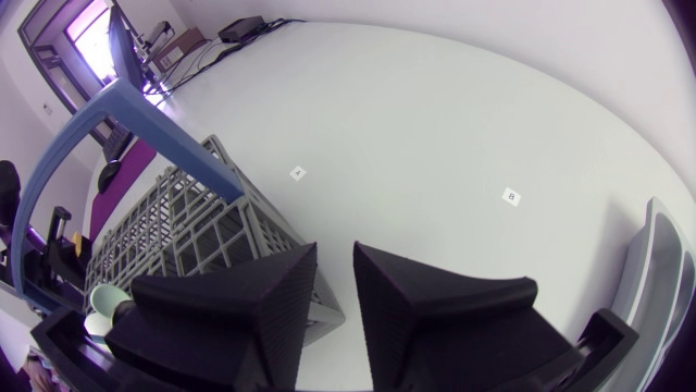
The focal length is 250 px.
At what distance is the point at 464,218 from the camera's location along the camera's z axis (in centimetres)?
20.0

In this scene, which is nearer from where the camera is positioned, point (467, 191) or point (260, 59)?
point (467, 191)

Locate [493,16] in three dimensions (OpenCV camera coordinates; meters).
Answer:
(0.257, -0.276, 0.279)

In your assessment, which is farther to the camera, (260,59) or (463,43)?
(260,59)

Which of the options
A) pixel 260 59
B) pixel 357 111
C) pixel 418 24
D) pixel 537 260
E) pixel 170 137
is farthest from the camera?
pixel 260 59

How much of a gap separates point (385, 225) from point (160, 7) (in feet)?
9.106

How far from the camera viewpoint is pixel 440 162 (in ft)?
0.783

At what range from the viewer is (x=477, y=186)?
0.212 metres

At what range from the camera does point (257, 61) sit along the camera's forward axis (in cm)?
55.1

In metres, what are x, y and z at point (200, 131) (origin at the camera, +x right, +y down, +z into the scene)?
(-0.276, -0.105, 0.436)

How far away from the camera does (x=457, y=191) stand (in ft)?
0.712

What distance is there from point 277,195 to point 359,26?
0.455m

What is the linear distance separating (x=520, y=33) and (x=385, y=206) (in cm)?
36.5

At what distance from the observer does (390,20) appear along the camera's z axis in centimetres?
45.1

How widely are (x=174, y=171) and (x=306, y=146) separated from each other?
0.176m

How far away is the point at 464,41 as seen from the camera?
363 millimetres

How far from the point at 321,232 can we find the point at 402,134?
14.3cm

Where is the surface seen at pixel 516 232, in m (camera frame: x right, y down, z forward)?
(0.158, 0.044, 0.175)

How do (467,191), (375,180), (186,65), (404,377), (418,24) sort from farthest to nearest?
(186,65), (418,24), (375,180), (467,191), (404,377)

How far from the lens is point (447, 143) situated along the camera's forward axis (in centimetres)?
25.0

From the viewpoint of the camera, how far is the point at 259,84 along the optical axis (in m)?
0.462

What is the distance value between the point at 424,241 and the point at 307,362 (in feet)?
0.481

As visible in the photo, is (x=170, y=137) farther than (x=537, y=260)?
No
